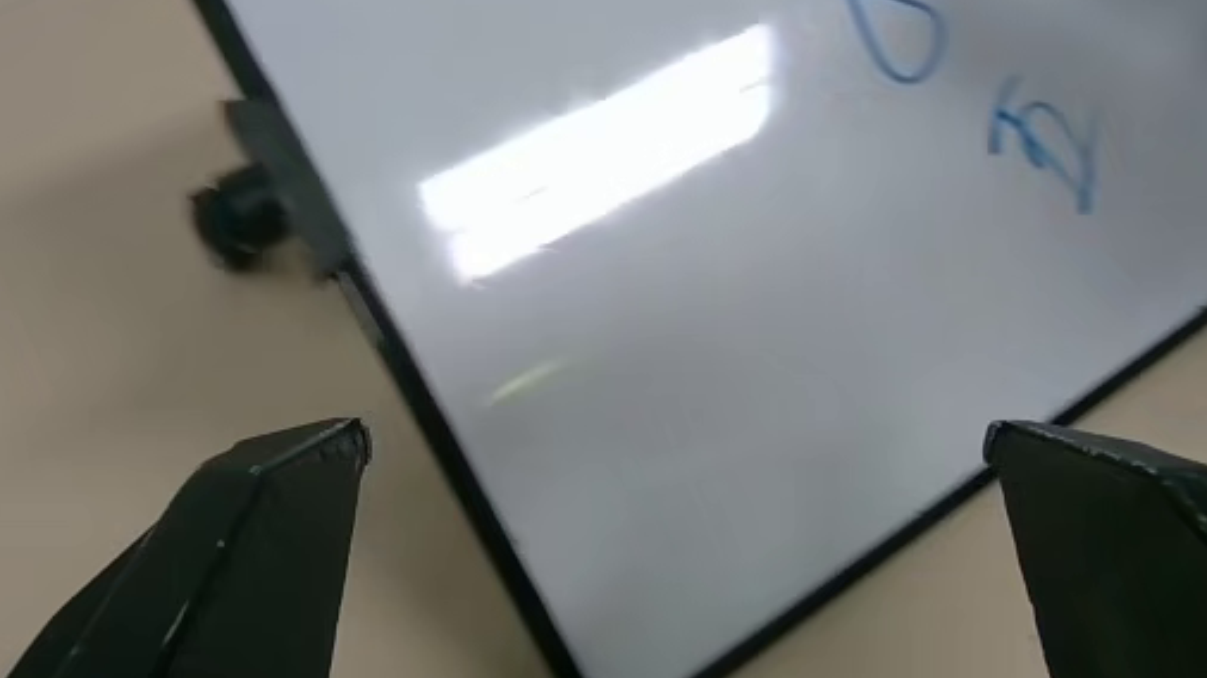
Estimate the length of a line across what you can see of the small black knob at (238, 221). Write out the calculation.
Physical size ~ 1.4 cm
Edges: (200, 240), (277, 202)
Size in the image = sqrt((277 - 200)**2 + (240 - 202)**2) = 86 px
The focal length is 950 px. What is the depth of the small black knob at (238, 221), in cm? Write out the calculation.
Depth = focal length * physical size / size in the image = 950 * 1.4 / 86 = 15.5 cm
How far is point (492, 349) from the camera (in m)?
0.168
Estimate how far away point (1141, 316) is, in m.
0.220
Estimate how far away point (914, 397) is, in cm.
19.6
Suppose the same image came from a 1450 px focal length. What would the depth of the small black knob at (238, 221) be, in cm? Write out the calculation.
Depth = focal length * physical size / size in the image = 1450 * 1.4 / 86 = 23.6 cm
